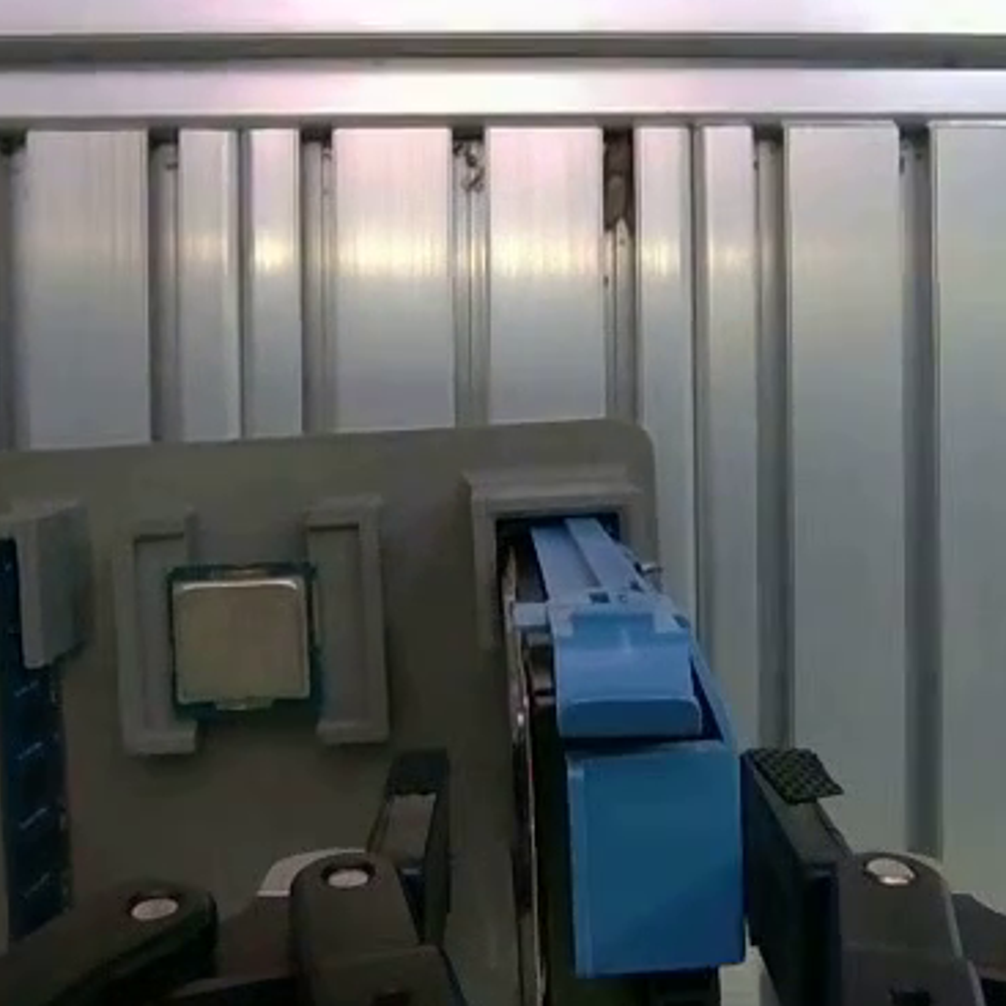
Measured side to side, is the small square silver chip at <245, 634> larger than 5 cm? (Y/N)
N
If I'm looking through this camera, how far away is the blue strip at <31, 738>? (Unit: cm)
25.9 cm
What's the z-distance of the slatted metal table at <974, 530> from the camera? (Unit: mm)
292 mm
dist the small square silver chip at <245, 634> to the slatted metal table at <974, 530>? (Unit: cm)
19.2 cm
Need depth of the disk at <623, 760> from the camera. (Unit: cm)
12.7 cm
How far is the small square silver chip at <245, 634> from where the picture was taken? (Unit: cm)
26.3 cm
